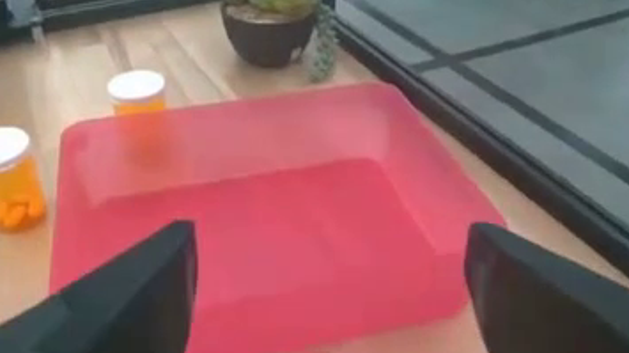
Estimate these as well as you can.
<question>Could you work out how far sideways the hand has to go to line up with the tray at pixel column 333, row 247? Use m. Roughly is fine.</question>
<answer>Right by 0.03m.</answer>
<question>would 0.3m of forward travel leave the gripper short of the tray at pixel column 333, row 247</question>
<answer>No.</answer>
